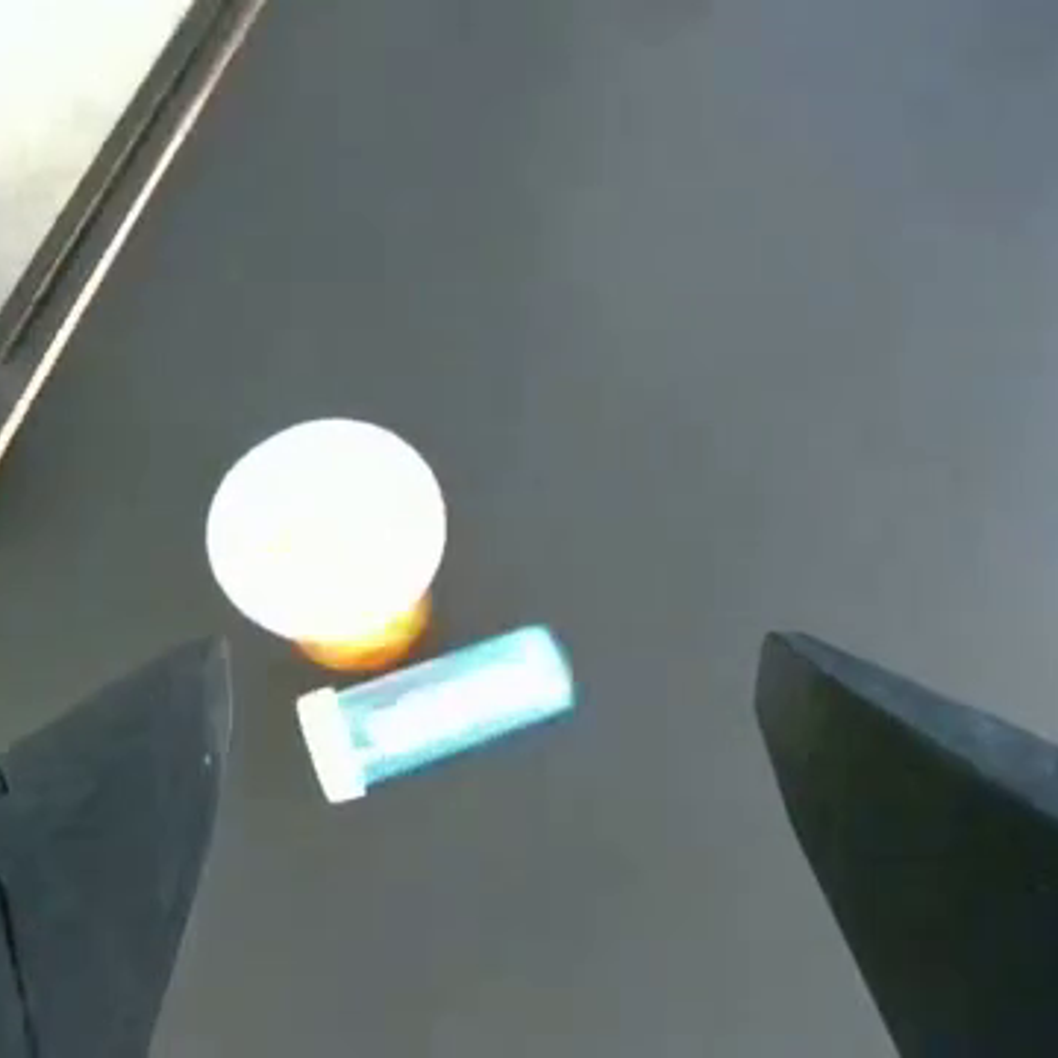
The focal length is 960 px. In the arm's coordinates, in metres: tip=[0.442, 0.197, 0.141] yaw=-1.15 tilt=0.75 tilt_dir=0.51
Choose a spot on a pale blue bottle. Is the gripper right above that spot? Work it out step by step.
Pale blue bottle: pixel (439, 709)
Where the gripper would land: (519, 812)
Offset right in the picture ≈ -0.018 m
Offset up in the picture ≈ 0.022 m
Picture right, in the arm's axes = (cos(yaw), sin(yaw)) = (cos(-1.15), sin(-1.15)) = (0.408, -0.913)
Picture up, in the arm's axes = (-sin(yaw), cos(yaw)) = (0.913, 0.408)
Move = offset right * picture right + offset up * picture up = -0.018 * (0.408, -0.913) + 0.022 * (0.913, 0.408) = (0.013, 0.025) m
New position = tip + move = (0.442, 0.197) + (0.013, 0.025) = (0.455, 0.222) m
Distance to move = sqrt(0.013^2 + 0.025^2) = 0.028 m
Lined up (within 0.02 m)? 0.028 >= 0.02, so no
